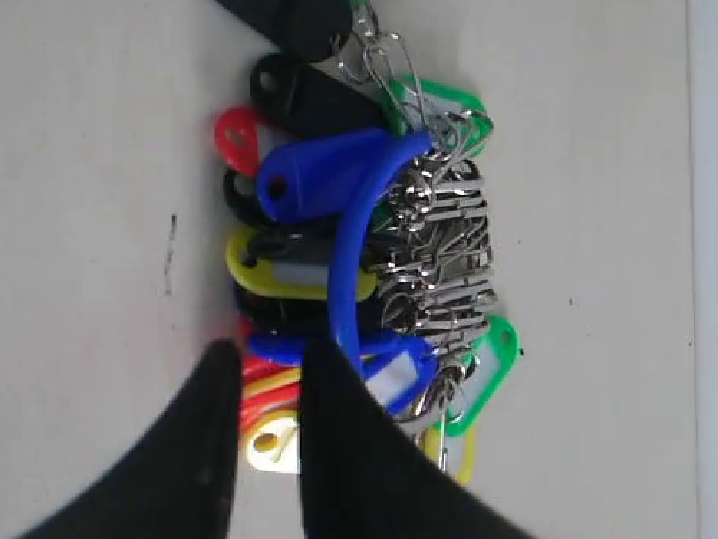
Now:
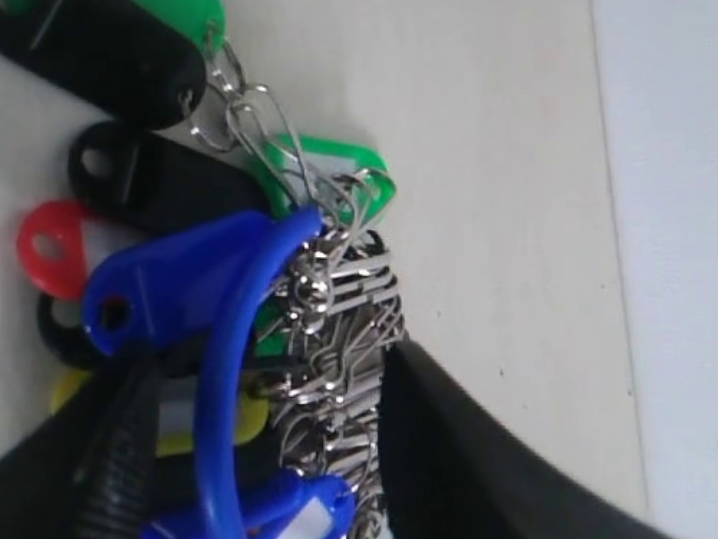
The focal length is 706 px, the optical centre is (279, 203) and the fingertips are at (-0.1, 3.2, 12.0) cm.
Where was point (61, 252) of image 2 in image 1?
[243, 143]
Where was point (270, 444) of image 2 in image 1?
[375, 310]
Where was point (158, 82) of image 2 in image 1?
[316, 26]
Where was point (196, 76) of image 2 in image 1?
[344, 23]
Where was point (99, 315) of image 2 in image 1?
[266, 190]
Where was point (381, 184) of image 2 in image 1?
[480, 124]
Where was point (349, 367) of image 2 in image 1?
[440, 265]
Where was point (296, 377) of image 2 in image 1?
[399, 257]
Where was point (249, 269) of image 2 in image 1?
[373, 168]
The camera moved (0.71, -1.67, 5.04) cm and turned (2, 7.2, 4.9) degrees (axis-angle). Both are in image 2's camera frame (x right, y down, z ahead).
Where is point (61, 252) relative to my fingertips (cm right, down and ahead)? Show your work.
In image 1: (243, 143)
Lens distortion: small
Corrected for the turn = (243, 143) rotated by (-2, -7.2, -4.9) degrees = (149, 174)
Shift in x = 149 - 61 = 88 px
Pixels from centre = 149 - 279 = -130 px
Depth = (focal length × move right - pixels from centre × move ahead) / shift = (706 × 0.71 - (-130) × 5.04) / 88 = (501.26 - (-655.2)) / 88 = 1156.46 / 88 = 13.1 cm
Right of the camera = (x - centre x) × depth / focal length = (61 - 279) × 13.1 / 706 = -4.0 cm
Down from the camera = (y - centre y) × depth / focal length = (252 - 203) × 13.1 / 706 = 0.9 cm
From the fingertips = (right, down, depth) - fingertips = (-4.0, 0.9, 13.1) - (-0.1, 3.2, 12.0) = (-3.9, -2.3, 1.1) cm
Between the fingers? no
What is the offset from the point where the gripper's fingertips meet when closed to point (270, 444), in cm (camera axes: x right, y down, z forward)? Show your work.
In image 1: (375, 310)
Lens distortion: small
Corrected for the turn = (375, 310) rotated by (-2, -7.2, -4.9) degrees = (296, 329)
Shift in y = 329 - 444 = -115 px
Pixels from centre = 329 - 203 = 126 px
Depth = (focal length × move down - pixels from centre × move ahead) / shift = (706 × (-1.67) - 126 × 5.04) / (-115) = (-1179.02 - 635.04) / (-115) = -1814.06 / (-115) = 15.8 cm
Right of the camera = (x - centre x) × depth / focal length = (270 - 279) × 15.8 / 706 = -0.2 cm
Down from the camera = (y - centre y) × depth / focal length = (444 - 203) × 15.8 / 706 = 5.4 cm
From the fingertips = (right, down, depth) - fingertips = (-0.2, 5.4, 15.8) - (-0.1, 3.2, 12.0) = (-0.1, 2.2, 3.8) cm
Between the fingers? no
